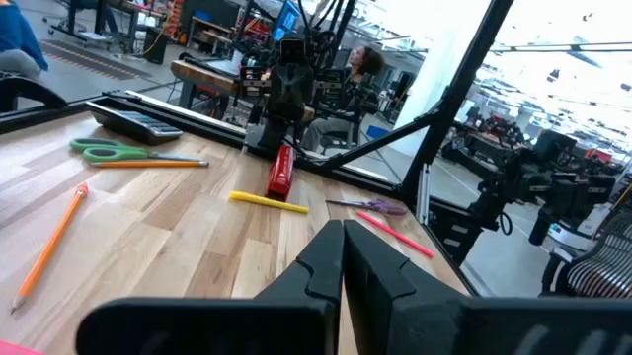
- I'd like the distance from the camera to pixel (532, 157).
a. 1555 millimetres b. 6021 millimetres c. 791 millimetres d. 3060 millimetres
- c
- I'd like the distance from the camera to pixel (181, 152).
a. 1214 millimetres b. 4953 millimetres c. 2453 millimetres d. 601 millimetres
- d
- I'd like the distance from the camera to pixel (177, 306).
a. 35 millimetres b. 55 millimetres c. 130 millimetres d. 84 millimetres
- a
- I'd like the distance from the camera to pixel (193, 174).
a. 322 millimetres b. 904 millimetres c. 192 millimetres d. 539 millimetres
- d
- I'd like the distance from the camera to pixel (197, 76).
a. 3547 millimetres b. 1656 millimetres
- b
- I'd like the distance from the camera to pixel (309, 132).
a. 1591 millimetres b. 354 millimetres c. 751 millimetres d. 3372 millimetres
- c
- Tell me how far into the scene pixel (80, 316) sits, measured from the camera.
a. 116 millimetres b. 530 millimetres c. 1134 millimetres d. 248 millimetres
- d
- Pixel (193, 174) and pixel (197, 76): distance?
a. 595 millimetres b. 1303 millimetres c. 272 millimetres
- b
